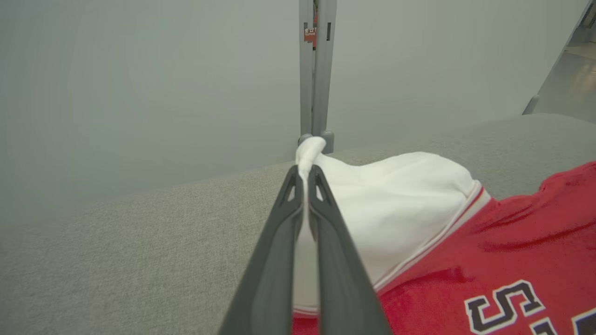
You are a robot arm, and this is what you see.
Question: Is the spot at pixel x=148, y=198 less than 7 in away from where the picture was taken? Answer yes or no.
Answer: No.

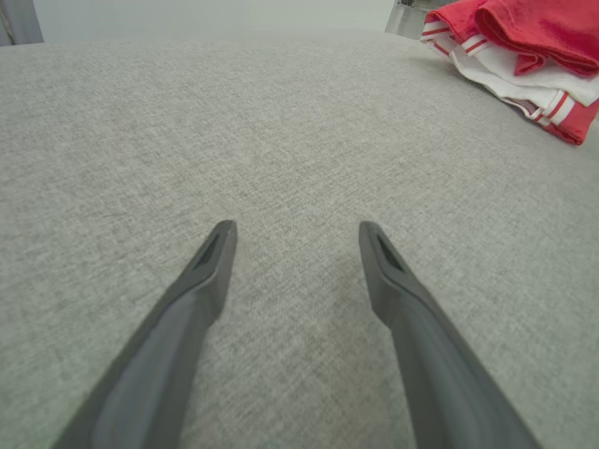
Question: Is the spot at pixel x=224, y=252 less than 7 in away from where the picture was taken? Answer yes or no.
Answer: Yes.

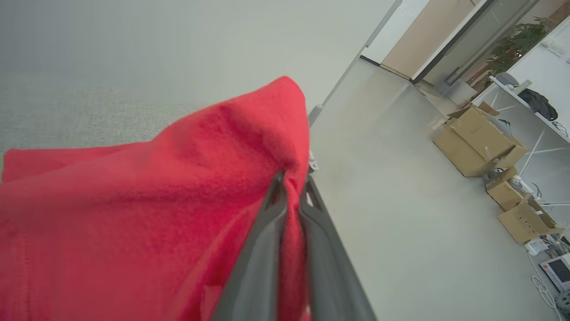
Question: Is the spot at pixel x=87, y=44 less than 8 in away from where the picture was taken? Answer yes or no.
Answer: No.

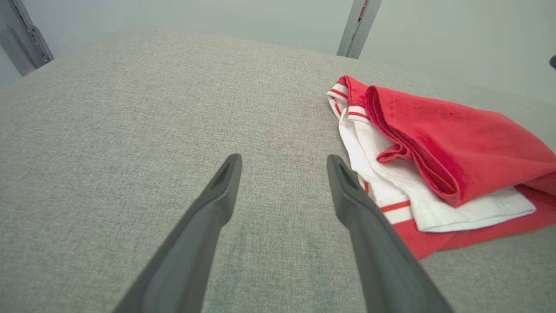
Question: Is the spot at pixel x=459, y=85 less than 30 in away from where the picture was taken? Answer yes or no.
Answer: Yes.

